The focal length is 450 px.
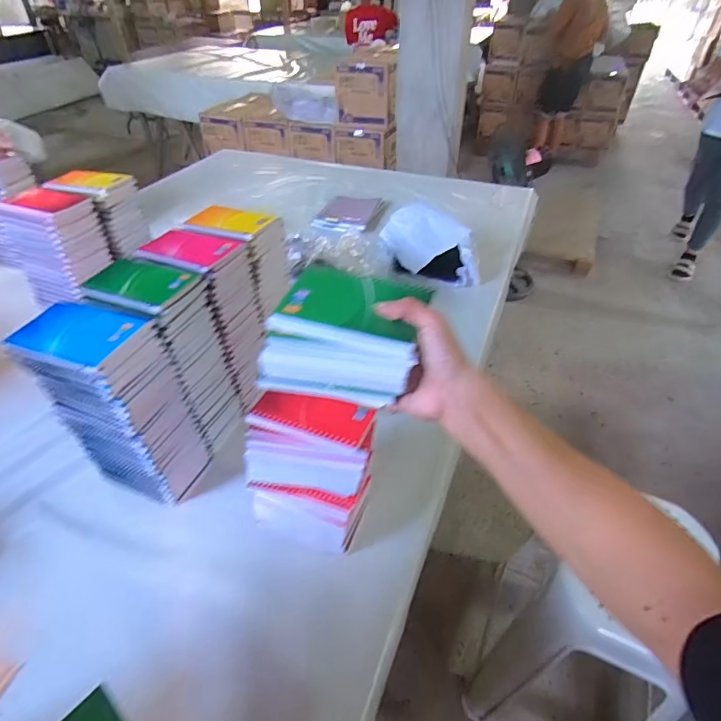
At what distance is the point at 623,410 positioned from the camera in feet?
6.236

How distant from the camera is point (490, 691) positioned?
3.436 feet

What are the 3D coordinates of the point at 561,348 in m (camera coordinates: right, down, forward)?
(0.958, -0.055, 2.160)

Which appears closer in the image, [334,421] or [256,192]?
[334,421]

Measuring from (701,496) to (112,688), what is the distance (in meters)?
1.878

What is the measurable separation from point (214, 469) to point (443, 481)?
348 mm

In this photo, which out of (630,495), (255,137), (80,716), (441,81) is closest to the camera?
(630,495)

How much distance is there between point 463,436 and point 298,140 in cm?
238.0

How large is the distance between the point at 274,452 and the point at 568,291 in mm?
2129

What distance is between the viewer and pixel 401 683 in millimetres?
1126

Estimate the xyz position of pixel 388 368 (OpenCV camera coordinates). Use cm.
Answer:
(2.4, 0.7, 38.7)

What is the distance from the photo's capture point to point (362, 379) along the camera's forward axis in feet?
1.329

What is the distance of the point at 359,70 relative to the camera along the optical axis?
2.036 metres

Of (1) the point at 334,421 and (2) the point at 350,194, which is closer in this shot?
(1) the point at 334,421

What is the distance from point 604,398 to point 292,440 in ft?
6.058

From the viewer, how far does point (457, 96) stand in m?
1.889

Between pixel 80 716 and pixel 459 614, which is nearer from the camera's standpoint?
pixel 80 716

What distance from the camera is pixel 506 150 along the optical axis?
195.2 cm

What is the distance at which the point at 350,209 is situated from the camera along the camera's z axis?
1385mm

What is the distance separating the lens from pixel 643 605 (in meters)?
0.281

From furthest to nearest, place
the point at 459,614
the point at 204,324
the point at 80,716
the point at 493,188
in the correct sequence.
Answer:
the point at 493,188
the point at 459,614
the point at 204,324
the point at 80,716

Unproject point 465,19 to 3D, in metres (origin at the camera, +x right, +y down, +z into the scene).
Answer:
(0.393, -1.273, 1.693)

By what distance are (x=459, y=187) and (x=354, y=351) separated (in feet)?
4.076
